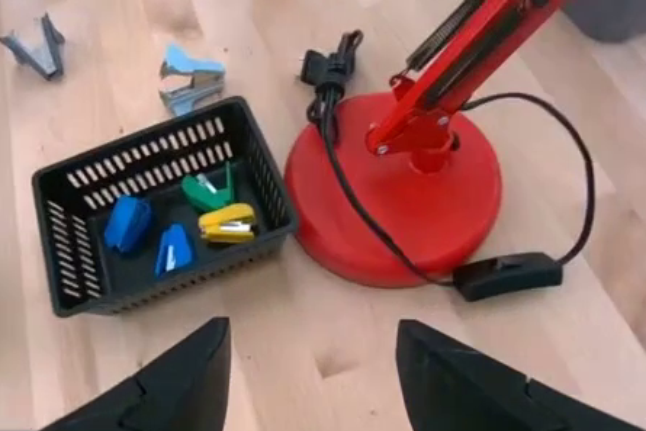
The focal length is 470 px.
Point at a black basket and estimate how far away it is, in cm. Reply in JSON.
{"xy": [103, 282], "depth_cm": 33.7}
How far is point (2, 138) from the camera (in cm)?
41.0
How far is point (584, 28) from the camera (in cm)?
37.3
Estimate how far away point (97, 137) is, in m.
0.40
